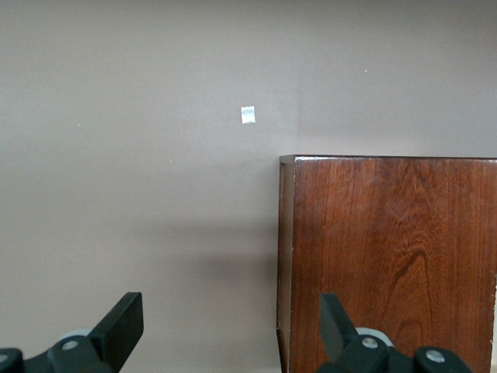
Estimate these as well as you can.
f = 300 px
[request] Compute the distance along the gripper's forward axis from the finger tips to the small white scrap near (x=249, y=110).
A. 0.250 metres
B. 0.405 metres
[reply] B
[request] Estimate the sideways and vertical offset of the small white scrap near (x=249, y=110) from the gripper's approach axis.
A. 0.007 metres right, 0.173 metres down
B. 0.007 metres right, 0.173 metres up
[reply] B
